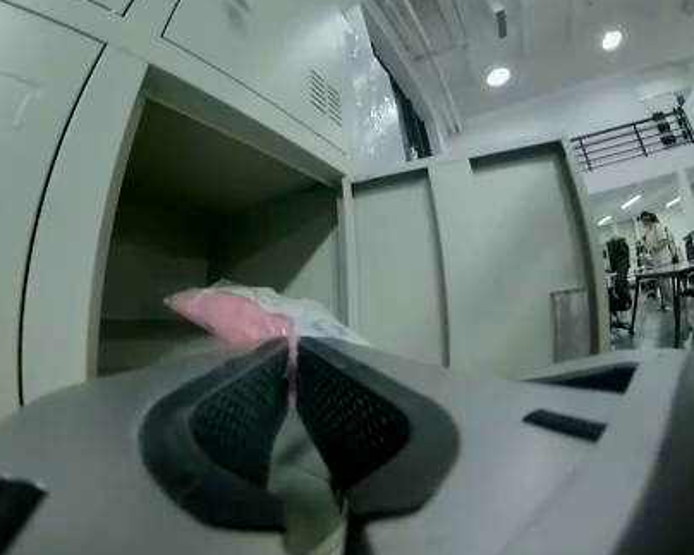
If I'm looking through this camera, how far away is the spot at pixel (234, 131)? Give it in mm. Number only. 177
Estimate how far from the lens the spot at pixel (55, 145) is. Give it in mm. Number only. 62
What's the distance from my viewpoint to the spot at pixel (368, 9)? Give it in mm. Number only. 2330
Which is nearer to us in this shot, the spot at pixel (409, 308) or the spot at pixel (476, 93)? spot at pixel (409, 308)
